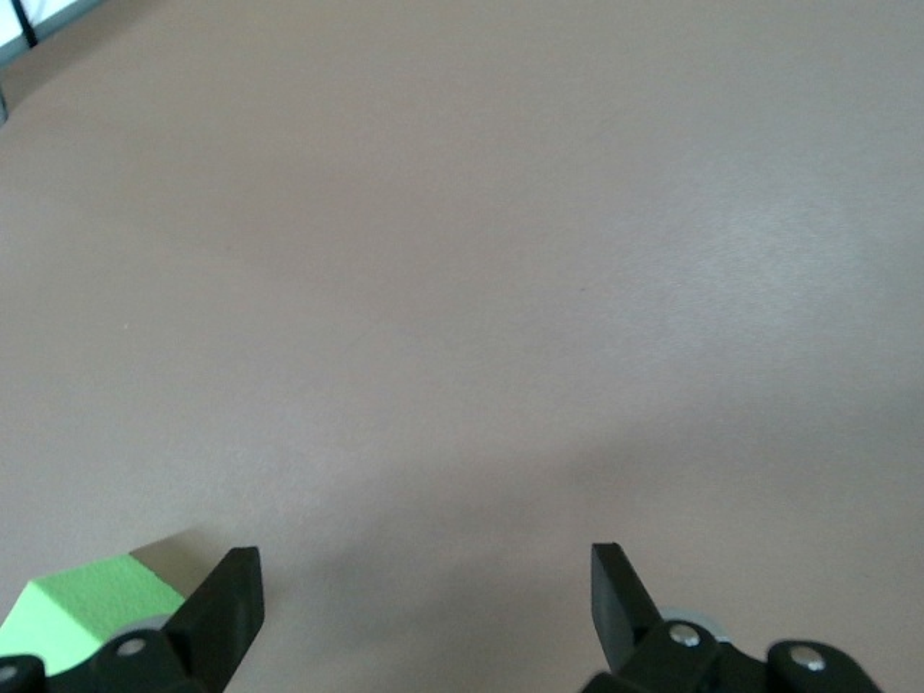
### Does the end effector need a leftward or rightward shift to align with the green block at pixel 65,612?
Left

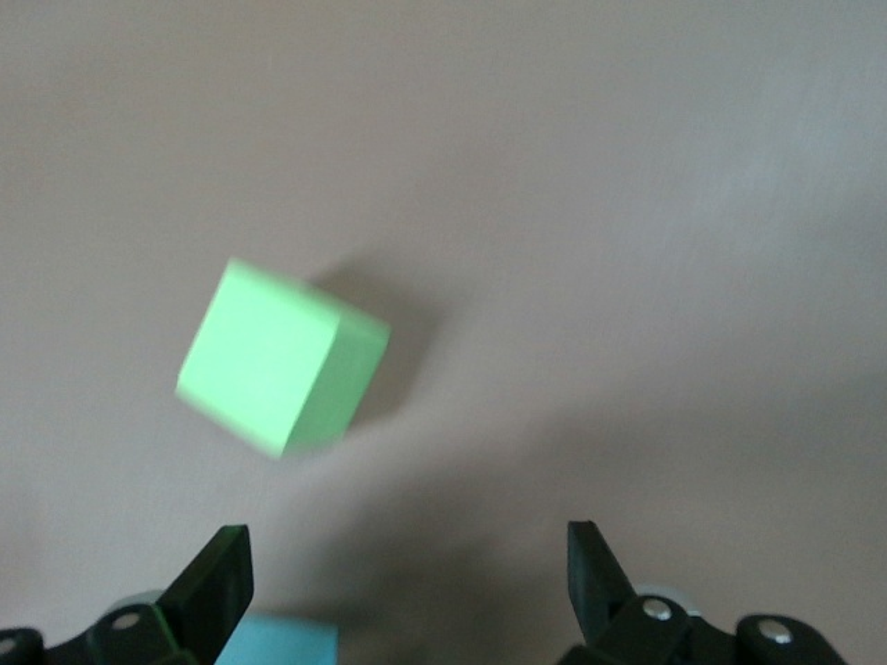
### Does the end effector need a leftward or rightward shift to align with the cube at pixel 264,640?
Left

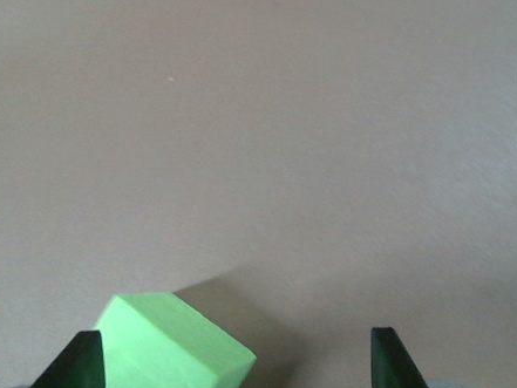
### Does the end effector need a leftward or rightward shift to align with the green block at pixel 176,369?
Left

